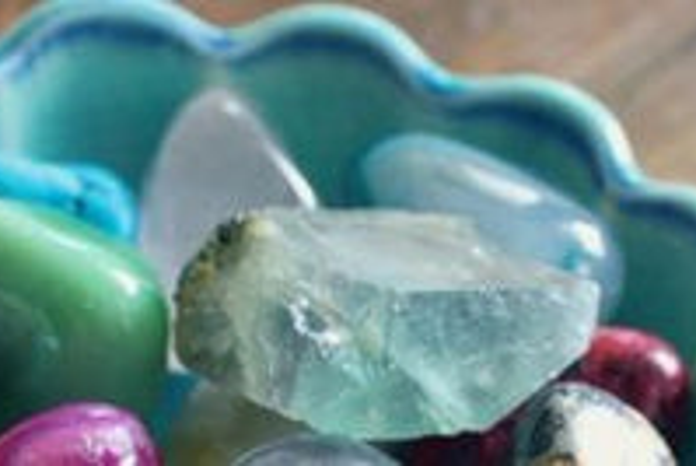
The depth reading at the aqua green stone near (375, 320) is 395 mm.
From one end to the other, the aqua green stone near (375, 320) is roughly 36 mm.
